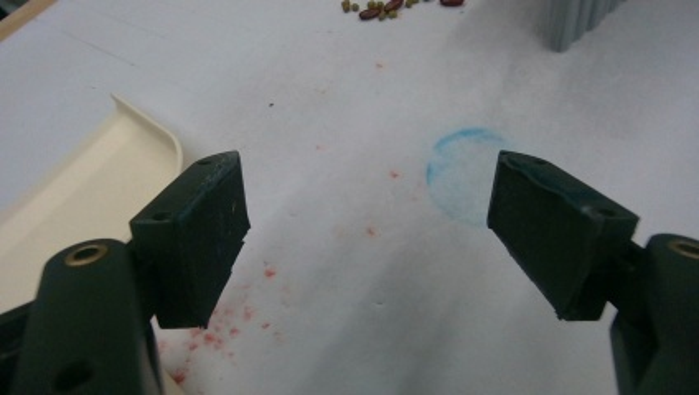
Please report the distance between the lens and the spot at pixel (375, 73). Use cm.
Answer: 20 cm
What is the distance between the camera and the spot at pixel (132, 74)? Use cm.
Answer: 24 cm
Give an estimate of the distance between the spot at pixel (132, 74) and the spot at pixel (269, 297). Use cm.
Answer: 19 cm
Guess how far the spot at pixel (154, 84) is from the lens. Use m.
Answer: 0.23 m
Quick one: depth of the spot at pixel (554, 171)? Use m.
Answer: 0.09 m
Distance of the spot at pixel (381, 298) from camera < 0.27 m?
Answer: yes
